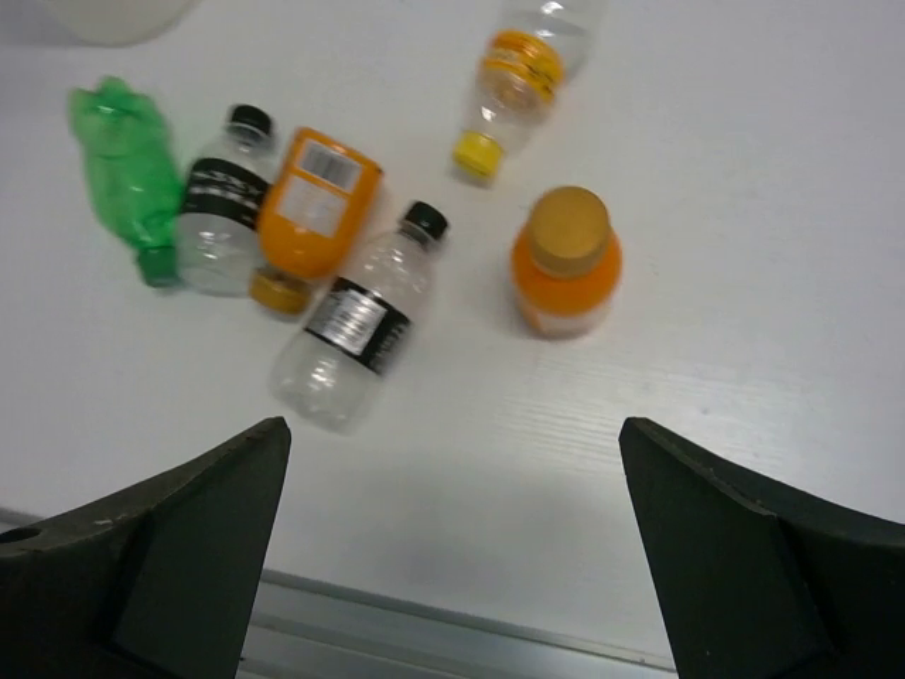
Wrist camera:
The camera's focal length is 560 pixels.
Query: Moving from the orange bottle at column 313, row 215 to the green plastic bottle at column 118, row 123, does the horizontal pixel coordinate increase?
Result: no
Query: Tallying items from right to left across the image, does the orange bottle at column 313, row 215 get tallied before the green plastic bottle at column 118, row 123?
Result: yes
